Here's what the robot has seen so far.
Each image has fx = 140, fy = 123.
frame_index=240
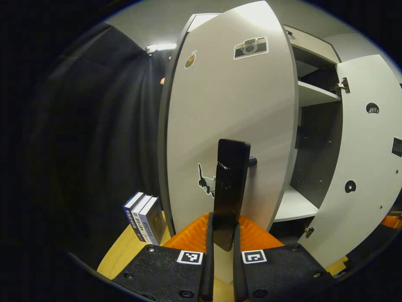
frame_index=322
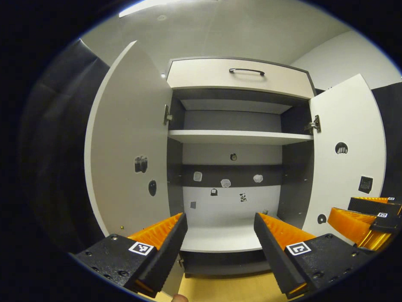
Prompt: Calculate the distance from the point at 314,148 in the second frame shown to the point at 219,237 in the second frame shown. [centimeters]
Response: 54.5 cm.

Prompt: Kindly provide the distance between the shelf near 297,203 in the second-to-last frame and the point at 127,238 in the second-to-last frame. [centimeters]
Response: 83.9 cm.

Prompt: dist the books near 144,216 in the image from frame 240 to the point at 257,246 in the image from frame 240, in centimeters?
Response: 53.3 cm.

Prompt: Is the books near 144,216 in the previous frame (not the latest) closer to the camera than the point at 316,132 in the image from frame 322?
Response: No.

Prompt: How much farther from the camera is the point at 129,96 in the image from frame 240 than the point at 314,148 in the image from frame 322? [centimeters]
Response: 45.0 cm.

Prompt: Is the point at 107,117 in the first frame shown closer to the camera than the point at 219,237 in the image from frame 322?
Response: No.

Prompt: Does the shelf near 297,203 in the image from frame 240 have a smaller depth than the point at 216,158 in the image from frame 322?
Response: Yes.

